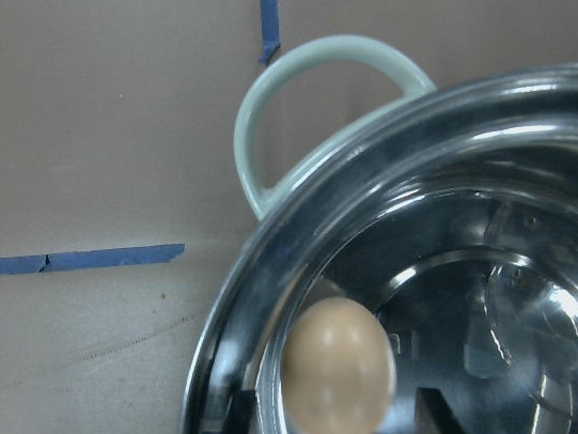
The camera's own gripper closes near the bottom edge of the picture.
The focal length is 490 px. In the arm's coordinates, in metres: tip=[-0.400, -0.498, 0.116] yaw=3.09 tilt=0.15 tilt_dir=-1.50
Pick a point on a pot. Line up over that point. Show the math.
Pot: at (468, 211)
Going straight down, the gripper lands at: (330, 391)
Offset right in the picture ≈ 0.064 m
Offset up in the picture ≈ 0.073 m
Picture right, in the arm's axes = (cos(yaw), sin(yaw)) = (cos(3.09), sin(3.09)) = (-0.999, 0.052)
Picture up, in the arm's axes = (-sin(yaw), cos(yaw)) = (-0.052, -0.999)
Move = offset right × picture right + offset up × picture up = 0.064 × (-0.999, 0.052) + 0.073 × (-0.052, -0.999) = (-0.068, -0.070) m
New position = tip + move = (-0.400, -0.498) + (-0.068, -0.070) = (-0.468, -0.568) m
Distance to move = √((-0.068)² + (-0.070)²) = 0.098 m
Lined up already (within 0.02 m)? 0.098 ≥ 0.02, so no
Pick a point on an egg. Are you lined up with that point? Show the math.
Egg: at (338, 368)
Going straight down, the gripper lands at: (330, 391)
Offset right in the picture ≈ 0.003 m
Offset up in the picture ≈ 0.009 m
Picture right, in the arm's axes = (cos(yaw), sin(yaw)) = (cos(3.09), sin(3.09)) = (-0.999, 0.052)
Picture up, in the arm's axes = (-sin(yaw), cos(yaw)) = (-0.052, -0.999)
Move = offset right × picture right + offset up × picture up = 0.003 × (-0.999, 0.052) + 0.009 × (-0.052, -0.999) = (-0.003, -0.009) m
New position = tip + move = (-0.400, -0.498) + (-0.003, -0.009) = (-0.403, -0.507) m
Distance to move = √((-0.003)² + (-0.009)²) = 0.009 m
Lined up (within 0.02 m)? 0.009 < 0.02, so yes
